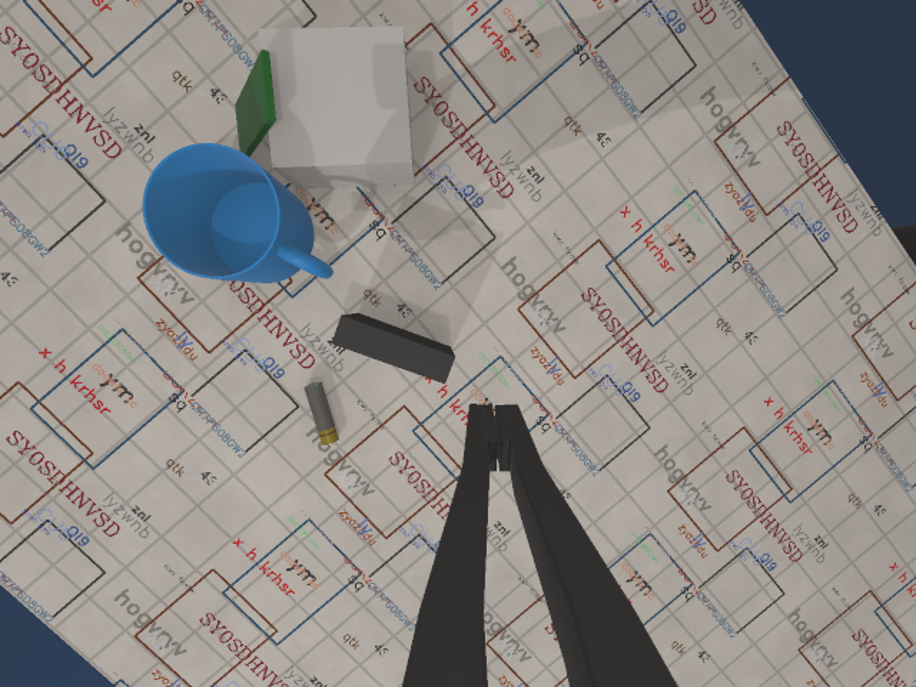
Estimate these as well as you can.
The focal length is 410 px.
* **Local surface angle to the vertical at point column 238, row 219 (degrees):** 90 deg
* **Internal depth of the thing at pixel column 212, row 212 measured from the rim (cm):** 7 cm
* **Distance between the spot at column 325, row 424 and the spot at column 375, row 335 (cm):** 10 cm
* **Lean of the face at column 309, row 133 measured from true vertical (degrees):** 90 deg
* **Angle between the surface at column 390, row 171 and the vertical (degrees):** 0 deg
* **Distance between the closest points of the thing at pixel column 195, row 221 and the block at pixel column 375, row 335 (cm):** 3 cm
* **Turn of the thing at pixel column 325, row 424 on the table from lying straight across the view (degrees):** 75 deg
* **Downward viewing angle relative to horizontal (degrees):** 83 deg
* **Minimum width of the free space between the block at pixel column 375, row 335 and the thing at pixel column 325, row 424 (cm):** 4 cm
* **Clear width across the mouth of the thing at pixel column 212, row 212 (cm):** 8 cm
